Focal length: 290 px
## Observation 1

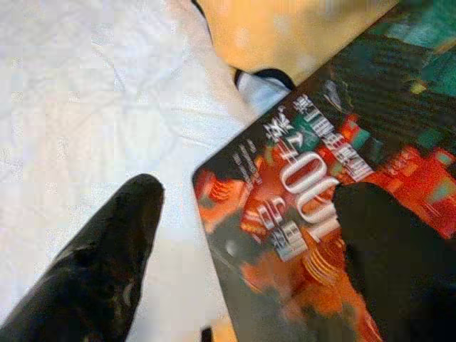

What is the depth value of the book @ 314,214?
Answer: 13.7 centimetres
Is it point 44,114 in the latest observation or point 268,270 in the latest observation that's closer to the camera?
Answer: Point 268,270 in the latest observation
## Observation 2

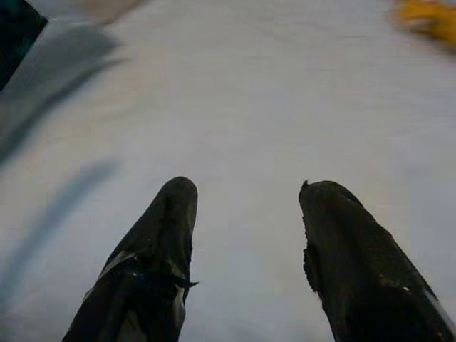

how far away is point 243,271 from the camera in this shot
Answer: 27.0 centimetres
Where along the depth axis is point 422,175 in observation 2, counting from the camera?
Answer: 33.1 centimetres
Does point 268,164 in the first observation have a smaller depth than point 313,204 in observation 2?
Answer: No
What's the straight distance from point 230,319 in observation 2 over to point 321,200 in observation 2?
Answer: 20.7 centimetres
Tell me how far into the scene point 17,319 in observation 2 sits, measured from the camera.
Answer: 30.0 centimetres
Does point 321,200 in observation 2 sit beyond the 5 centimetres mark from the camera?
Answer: Yes
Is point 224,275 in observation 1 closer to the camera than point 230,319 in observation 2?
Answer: Yes
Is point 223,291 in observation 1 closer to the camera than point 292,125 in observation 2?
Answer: Yes
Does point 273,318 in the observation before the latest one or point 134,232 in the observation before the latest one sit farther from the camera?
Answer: Point 273,318 in the observation before the latest one
